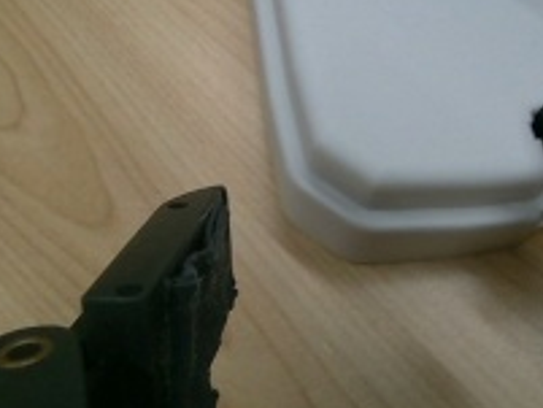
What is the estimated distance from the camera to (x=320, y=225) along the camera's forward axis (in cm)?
13.9

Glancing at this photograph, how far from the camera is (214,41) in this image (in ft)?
0.565

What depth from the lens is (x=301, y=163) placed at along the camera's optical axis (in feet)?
0.438

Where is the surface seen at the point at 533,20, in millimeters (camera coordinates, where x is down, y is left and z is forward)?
(-47, -67, 141)

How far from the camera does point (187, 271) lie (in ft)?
0.253

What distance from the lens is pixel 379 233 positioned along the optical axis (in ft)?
0.428

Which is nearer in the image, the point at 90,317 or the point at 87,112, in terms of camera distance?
the point at 90,317

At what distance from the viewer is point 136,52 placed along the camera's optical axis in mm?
170

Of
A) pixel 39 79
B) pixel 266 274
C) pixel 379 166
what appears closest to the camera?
pixel 379 166

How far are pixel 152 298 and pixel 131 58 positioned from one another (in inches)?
4.53

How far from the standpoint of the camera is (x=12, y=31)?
0.172 m

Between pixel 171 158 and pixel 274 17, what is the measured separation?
45 millimetres

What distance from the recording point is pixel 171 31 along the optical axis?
6.85 inches

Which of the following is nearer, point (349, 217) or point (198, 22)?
point (349, 217)

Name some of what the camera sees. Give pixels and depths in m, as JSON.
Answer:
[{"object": "lid", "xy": [501, 33], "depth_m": 0.138}]

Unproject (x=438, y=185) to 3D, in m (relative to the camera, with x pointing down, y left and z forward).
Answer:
(-0.004, -0.036, 0.122)

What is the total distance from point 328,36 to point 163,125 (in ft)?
0.167

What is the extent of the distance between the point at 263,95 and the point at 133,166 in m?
0.037
